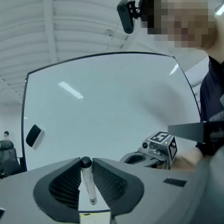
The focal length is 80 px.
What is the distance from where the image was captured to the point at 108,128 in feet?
1.201

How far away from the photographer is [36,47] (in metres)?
0.926

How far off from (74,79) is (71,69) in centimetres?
8.4

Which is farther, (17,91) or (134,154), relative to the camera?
(17,91)

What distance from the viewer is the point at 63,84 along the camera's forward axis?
1.266 ft

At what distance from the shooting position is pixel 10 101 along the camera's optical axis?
5.598 feet

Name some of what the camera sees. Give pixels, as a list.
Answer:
- thin white marker (89,184)

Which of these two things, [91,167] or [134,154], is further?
[134,154]

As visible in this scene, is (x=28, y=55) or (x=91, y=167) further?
(x=28, y=55)

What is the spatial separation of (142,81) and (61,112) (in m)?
0.461

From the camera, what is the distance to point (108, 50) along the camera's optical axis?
170.0cm

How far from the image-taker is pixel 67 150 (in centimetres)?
30.8

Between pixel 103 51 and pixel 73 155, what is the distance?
211.2 cm

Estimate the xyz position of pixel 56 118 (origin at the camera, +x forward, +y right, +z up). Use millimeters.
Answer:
(335, -258, -29)

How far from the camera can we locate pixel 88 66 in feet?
1.444

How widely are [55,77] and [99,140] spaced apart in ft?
1.417

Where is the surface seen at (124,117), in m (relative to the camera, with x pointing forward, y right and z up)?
(0.391, 0.059, -0.023)

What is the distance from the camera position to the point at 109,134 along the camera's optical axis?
0.359 meters
